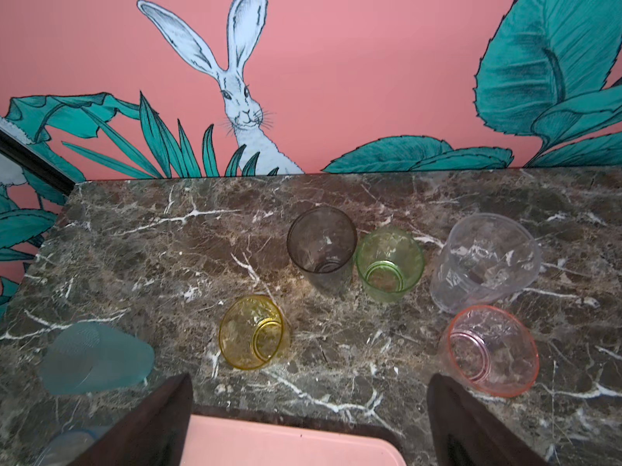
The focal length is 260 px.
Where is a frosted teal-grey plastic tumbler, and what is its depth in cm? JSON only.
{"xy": [96, 358], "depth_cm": 32.0}
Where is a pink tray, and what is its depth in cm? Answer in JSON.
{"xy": [223, 442], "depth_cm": 35.5}
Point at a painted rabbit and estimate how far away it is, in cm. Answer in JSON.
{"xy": [247, 16], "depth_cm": 33.0}
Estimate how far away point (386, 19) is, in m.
0.32
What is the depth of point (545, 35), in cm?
31.0
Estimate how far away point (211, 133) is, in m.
0.49
